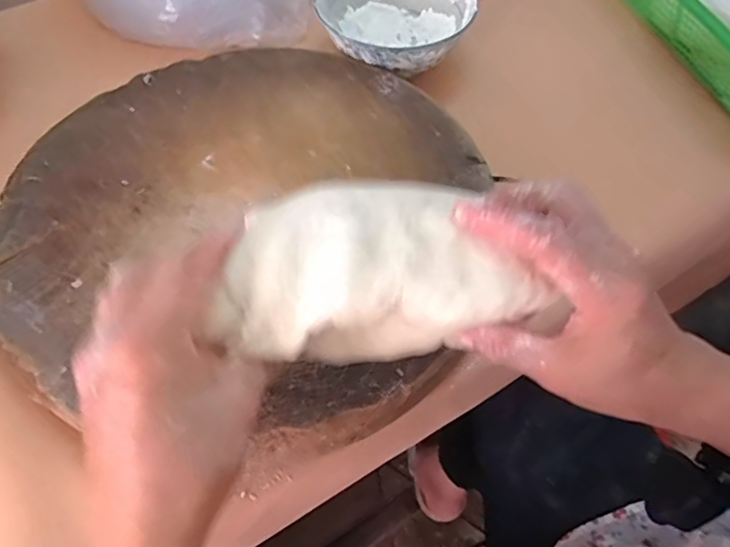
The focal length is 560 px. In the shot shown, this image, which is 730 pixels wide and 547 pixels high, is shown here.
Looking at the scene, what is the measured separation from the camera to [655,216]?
0.58 meters

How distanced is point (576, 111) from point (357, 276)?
426 millimetres

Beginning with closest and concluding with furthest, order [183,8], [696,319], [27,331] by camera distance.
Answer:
[27,331]
[183,8]
[696,319]

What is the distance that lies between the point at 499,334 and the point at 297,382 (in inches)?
5.18

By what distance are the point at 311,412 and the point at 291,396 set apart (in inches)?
0.62

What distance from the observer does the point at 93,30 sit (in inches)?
22.51

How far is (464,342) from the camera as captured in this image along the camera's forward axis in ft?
0.89

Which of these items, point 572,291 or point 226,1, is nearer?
point 572,291

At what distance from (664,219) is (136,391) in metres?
0.55

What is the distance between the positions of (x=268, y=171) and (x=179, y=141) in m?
0.08

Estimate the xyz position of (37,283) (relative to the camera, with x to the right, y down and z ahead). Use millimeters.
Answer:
(-215, 7, 366)

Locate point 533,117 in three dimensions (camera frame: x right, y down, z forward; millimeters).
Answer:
(180, -167, 598)

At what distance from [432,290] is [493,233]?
0.04 meters

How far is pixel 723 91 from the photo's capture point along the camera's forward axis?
1.705ft

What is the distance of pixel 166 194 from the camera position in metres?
0.41

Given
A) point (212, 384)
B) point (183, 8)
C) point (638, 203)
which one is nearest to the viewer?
point (212, 384)

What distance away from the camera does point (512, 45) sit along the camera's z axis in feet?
1.86

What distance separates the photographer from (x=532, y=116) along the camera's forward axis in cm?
59.8

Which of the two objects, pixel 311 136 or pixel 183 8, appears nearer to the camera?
pixel 311 136

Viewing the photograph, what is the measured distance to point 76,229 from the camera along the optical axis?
392mm

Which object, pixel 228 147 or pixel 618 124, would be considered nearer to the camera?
pixel 228 147

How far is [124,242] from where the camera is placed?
38.7 centimetres

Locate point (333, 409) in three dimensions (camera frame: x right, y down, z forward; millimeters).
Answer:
(-18, 79, 325)
